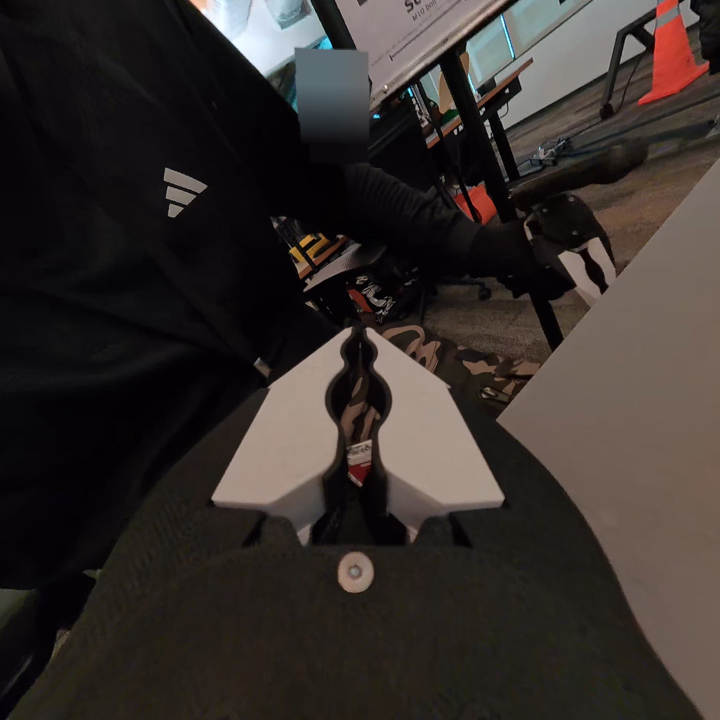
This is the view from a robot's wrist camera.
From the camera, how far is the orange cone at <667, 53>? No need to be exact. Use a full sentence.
The distance between the camera and the orange cone at <667, 53> comes out to 2116 millimeters.
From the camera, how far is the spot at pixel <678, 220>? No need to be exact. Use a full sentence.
The distance between the camera and the spot at pixel <678, 220> comes out to 238 millimeters.
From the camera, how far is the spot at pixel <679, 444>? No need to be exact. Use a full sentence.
The distance between the camera and the spot at pixel <679, 444> comes out to 136 millimeters.
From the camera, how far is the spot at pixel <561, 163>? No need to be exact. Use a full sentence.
The distance between the camera and the spot at pixel <561, 163> comes out to 2495 millimeters.
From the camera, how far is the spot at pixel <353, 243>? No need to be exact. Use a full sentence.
The distance between the camera and the spot at pixel <353, 243> comes out to 1726 millimeters.
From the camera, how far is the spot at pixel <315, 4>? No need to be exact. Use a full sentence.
The distance between the camera and the spot at pixel <315, 4> comes out to 366 millimeters.
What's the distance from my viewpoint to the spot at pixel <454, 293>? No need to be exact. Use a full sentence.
Looking through the camera, the spot at pixel <454, 293> is about 1916 millimeters away.
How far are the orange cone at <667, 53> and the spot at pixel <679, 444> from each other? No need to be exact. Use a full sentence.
Between the orange cone at <667, 53> and the spot at pixel <679, 444>, the distance is 3539 millimeters.
